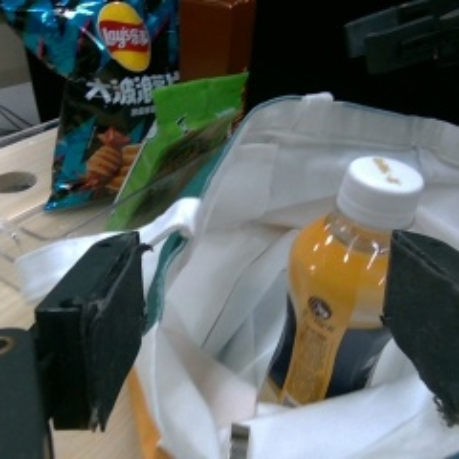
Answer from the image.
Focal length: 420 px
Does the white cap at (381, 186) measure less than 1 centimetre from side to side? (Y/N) N
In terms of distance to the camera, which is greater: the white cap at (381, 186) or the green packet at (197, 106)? green packet
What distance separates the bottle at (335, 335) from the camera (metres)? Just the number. 0.179
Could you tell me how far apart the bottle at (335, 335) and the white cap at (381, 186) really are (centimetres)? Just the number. 6.8
